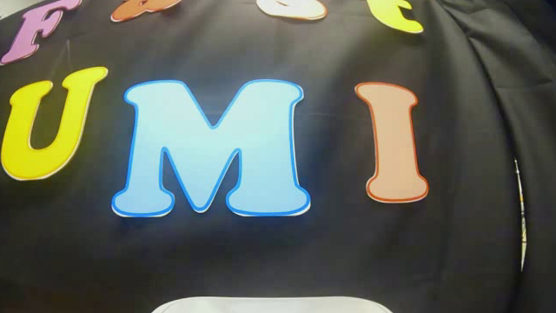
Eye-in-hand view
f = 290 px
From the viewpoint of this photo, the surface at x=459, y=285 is 48cm away.
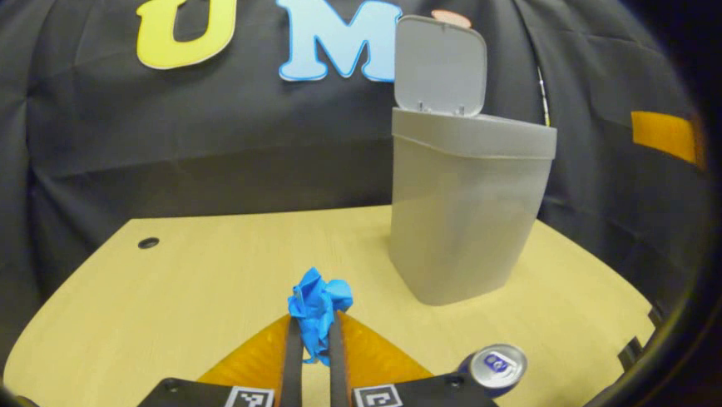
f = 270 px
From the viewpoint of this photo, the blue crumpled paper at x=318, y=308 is 13cm away.
